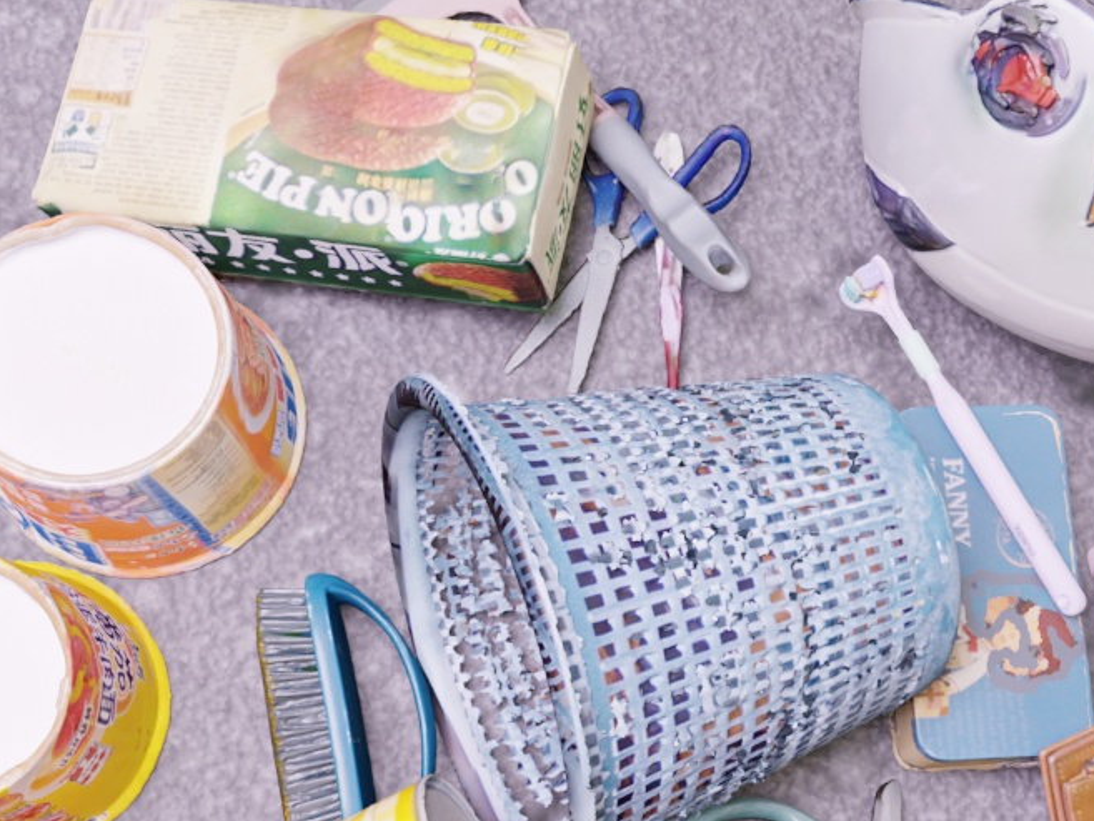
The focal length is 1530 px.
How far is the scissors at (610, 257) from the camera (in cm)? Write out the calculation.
Edges: (618, 88), (515, 370)
Actual size across the line of sight ≈ 15.0 cm
Apparent size = sqrt((618 - 515)^2 + (370 - 88)^2) = 300 px
Depth = focal length * actual size / apparent size = 1530 * 15.0 / 300 = 76.5 cm
